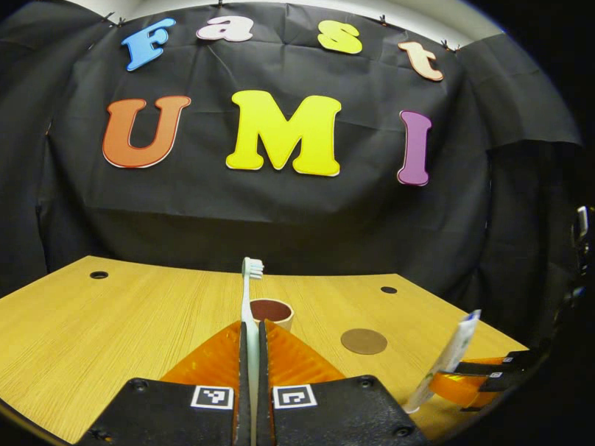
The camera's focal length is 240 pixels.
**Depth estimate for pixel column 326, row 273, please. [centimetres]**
71.7 cm

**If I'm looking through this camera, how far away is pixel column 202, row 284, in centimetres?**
52.2 cm

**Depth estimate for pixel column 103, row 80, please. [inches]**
18.2 in

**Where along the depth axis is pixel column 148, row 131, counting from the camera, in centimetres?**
55.3 cm

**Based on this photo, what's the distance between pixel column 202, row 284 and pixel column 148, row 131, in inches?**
21.1 in

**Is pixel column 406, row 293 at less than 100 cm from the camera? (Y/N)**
Y

